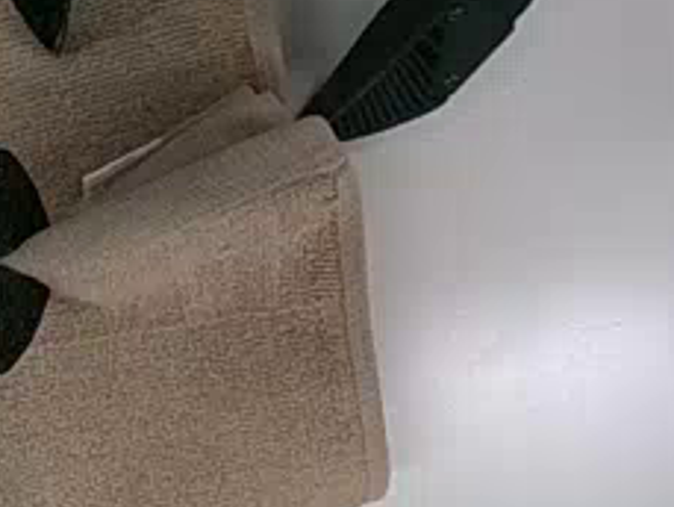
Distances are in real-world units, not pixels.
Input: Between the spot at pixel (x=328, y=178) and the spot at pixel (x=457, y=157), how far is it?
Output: Around 8.2 centimeters, point to point.
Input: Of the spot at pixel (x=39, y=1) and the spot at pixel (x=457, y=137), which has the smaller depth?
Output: I'd say the spot at pixel (x=39, y=1).
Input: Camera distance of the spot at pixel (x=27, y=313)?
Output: About 17.8 centimeters from the camera.
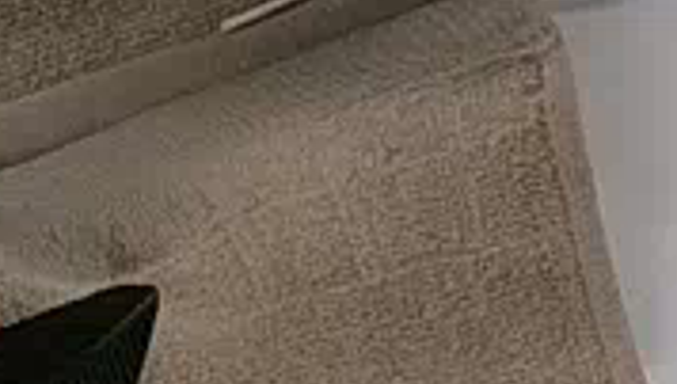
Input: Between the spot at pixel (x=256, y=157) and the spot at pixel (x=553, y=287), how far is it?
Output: Around 9.3 centimeters, point to point.
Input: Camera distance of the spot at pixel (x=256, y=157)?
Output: About 22.0 centimeters from the camera.
